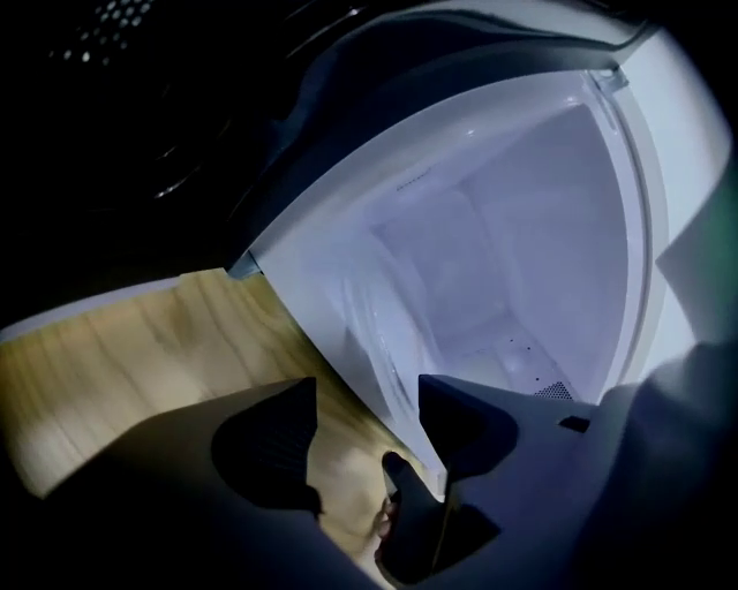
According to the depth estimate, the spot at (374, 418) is 144 mm from the camera.
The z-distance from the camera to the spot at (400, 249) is 306 mm.
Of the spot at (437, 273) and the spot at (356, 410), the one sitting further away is the spot at (437, 273).
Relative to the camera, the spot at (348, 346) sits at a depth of 125 mm.
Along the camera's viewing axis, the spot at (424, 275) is 324 mm out.
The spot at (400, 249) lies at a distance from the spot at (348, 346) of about 229 mm.
